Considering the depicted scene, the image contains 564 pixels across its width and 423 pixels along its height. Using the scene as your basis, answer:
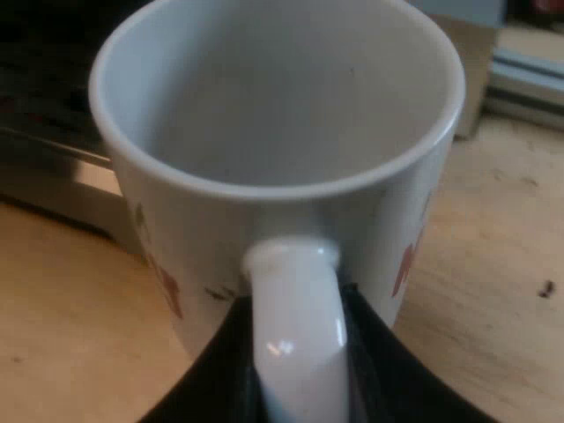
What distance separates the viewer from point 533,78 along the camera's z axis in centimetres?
35.8

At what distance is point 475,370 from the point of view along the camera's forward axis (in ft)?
0.875

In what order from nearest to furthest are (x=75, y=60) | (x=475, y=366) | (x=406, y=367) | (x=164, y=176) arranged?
(x=406, y=367) → (x=164, y=176) → (x=475, y=366) → (x=75, y=60)

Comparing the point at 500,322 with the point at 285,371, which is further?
the point at 500,322

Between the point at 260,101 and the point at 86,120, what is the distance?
15.4 centimetres

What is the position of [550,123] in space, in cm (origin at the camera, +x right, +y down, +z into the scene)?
(17.9, -6.7, 37.3)

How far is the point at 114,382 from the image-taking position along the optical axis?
0.258 meters

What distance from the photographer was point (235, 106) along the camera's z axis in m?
0.171

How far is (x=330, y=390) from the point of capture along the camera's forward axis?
0.086m

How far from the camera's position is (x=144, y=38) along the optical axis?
0.140 meters

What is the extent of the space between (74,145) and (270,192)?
0.206 m

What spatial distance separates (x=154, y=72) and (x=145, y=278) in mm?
171

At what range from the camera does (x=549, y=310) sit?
289 mm

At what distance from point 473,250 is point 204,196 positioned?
246 millimetres

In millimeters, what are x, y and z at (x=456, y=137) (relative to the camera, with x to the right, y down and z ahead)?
(115, -58, 372)

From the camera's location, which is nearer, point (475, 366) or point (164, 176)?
point (164, 176)

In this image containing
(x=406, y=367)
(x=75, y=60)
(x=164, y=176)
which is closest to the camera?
(x=406, y=367)

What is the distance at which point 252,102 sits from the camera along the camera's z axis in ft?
0.564

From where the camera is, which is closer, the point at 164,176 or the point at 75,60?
the point at 164,176

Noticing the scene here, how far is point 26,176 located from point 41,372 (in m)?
0.097

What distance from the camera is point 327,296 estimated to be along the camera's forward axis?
97 mm

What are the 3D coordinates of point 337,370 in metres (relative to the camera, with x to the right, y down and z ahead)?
(0.008, 0.024, 0.087)

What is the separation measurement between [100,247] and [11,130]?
76mm
